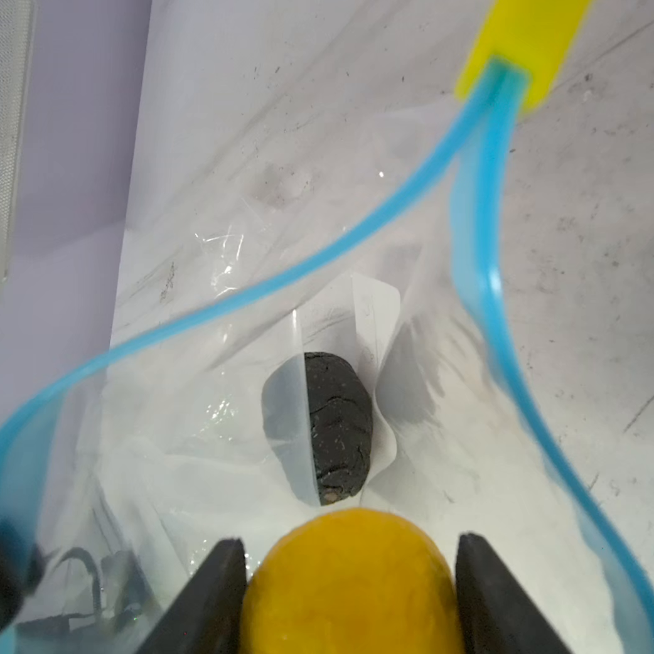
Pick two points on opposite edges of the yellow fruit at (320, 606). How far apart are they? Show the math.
Real size ≈ 4.1 cm
Edge pixels: (243, 606), (456, 606)
Size in the image = 456 - 243 = 213 px
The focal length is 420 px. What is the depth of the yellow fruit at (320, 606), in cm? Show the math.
Depth = focal length · real size / size in the image = 420 · 4.1 / 213 = 8.1 cm
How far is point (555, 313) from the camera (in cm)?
17.6
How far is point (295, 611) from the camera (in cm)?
7.7
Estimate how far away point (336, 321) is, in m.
0.268
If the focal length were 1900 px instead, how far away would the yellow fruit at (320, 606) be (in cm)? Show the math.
Depth = focal length · real size / size in the image = 1900 · 4.1 / 213 = 36.6 cm
